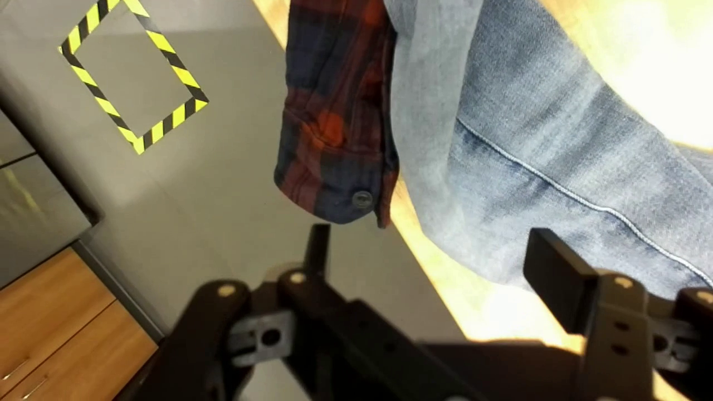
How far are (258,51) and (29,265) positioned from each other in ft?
4.19

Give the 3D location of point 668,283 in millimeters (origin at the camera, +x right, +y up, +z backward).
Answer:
(204, -54, -269)

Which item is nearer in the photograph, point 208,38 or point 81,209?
point 208,38

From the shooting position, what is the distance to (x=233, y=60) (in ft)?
4.53

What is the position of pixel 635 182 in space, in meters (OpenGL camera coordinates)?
(0.169, 0.011, -0.249)

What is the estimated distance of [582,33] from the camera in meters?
0.24

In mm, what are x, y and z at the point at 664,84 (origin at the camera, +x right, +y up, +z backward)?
(179, 68, -238)

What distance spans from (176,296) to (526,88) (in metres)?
2.23

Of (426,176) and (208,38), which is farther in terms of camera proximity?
(208,38)

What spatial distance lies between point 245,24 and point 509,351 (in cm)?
140.7

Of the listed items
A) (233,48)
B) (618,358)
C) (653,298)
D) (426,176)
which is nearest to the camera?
(618,358)

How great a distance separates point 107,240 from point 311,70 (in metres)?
2.20

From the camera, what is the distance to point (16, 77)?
5.559ft

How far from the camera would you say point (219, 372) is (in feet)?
0.28

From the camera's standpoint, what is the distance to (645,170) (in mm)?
244

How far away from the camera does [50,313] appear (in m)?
1.78

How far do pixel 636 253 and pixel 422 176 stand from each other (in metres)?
0.16

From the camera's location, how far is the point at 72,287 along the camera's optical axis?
6.210ft

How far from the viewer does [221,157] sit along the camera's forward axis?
1.60 metres

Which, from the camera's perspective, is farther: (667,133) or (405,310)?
(405,310)

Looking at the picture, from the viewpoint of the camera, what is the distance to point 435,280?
0.36 m

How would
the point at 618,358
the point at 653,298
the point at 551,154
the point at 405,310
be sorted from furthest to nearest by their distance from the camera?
the point at 405,310 > the point at 551,154 > the point at 653,298 > the point at 618,358

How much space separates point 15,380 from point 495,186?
2.10m
